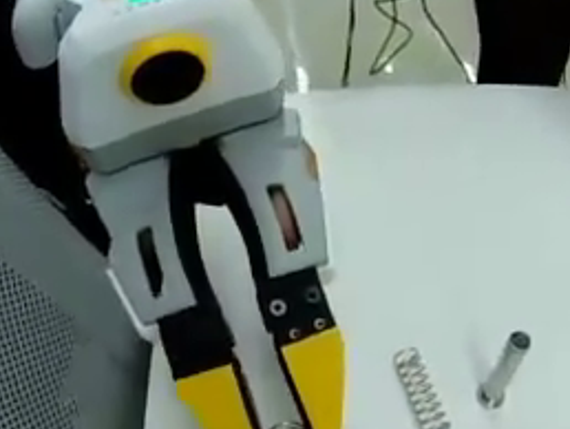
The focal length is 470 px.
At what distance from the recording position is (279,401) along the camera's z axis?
24.8cm

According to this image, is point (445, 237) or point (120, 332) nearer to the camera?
point (120, 332)

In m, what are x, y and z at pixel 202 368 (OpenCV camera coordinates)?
(-0.027, 0.050, 0.146)

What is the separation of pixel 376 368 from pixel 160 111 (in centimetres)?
19.2

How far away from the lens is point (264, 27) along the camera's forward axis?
0.137 m

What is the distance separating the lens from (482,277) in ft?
0.995

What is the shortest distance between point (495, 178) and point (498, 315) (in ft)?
0.516

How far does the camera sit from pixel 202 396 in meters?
0.143

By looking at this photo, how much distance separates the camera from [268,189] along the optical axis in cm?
16.9

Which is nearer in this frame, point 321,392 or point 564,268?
point 321,392

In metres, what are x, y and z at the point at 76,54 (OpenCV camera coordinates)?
(-0.058, -0.047, 0.118)

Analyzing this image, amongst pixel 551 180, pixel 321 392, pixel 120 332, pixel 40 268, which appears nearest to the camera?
pixel 321 392

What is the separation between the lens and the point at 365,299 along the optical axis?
11.78 inches

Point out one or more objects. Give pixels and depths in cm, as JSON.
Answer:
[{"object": "pins", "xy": [507, 368], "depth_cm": 20.4}]

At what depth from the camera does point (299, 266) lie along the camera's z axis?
0.522 ft

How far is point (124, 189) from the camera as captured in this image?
0.543 feet

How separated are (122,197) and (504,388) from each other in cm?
21.0

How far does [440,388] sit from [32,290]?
239 millimetres
